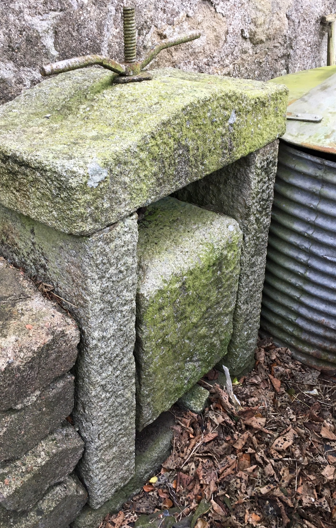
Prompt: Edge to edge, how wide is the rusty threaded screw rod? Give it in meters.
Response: 0.03 meters

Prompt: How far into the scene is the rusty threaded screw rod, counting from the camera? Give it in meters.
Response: 1.66 meters

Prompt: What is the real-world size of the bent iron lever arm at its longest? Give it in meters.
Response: 0.41 meters

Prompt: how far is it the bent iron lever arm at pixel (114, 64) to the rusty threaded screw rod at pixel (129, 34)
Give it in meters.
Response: 0.09 meters

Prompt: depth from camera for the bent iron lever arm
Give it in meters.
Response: 1.64 meters

